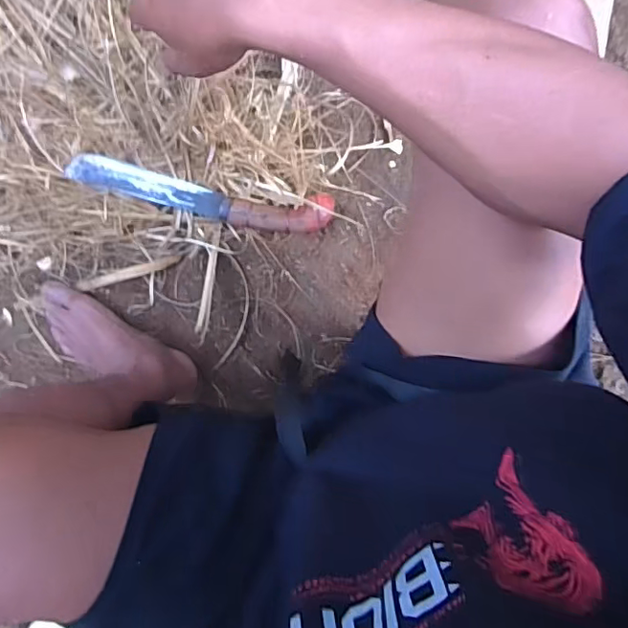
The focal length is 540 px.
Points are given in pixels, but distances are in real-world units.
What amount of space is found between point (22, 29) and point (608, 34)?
722 mm

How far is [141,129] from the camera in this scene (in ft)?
2.118

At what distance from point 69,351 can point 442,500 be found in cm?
53.1

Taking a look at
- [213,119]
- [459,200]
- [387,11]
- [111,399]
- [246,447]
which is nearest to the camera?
[387,11]

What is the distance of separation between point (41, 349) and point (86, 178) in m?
0.260

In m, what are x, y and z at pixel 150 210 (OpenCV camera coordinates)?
(-0.219, -0.139, 0.685)

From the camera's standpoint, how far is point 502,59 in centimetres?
26.6

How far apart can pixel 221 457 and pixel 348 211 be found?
15.46 inches

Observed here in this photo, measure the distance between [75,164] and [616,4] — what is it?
0.697 m

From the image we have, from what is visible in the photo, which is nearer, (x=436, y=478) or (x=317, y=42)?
(x=317, y=42)

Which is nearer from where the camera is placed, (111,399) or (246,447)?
(246,447)

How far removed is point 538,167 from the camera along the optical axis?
0.278m

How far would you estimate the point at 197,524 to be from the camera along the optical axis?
407 mm

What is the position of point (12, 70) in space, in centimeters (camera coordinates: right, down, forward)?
(-39.5, -32.0, 63.4)

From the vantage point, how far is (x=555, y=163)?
274 mm

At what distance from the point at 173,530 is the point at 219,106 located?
47.2 cm

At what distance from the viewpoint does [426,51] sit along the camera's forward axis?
0.882 feet

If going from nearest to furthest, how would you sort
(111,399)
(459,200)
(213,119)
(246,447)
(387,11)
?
(387,11)
(459,200)
(246,447)
(111,399)
(213,119)

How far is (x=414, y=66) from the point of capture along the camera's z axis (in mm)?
270

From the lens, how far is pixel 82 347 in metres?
0.696

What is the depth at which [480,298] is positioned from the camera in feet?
1.350

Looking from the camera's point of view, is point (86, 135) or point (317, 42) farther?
point (86, 135)

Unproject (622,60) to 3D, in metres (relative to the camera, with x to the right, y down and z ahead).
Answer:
(0.368, -0.313, 0.709)
